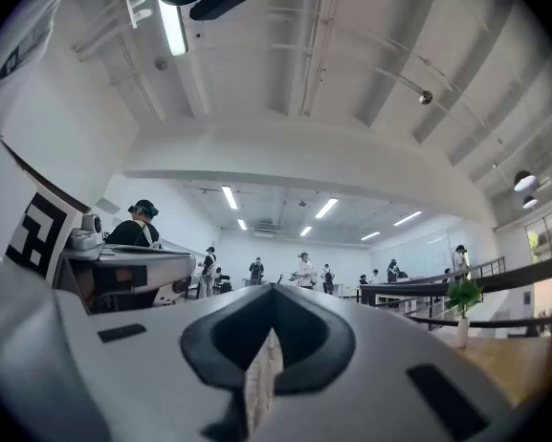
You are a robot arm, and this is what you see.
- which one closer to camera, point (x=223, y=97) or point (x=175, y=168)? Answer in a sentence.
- It looks like point (x=175, y=168) is nearer.
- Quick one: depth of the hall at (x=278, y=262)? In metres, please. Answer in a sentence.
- The depth is 6.22 m.
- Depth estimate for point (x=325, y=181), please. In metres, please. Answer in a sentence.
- I'd estimate 1.68 m.
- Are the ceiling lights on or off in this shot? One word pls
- On
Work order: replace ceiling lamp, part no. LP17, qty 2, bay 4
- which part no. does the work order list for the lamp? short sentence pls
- The part number listed is LP17.
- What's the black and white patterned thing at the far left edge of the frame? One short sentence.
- It's a fiducial marker, like an ArUco tag.
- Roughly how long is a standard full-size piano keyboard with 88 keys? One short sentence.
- It's about 1.2 m long.
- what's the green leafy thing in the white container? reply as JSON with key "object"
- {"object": "potted plant"}
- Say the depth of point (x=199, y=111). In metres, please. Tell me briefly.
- 1.85 m or so.
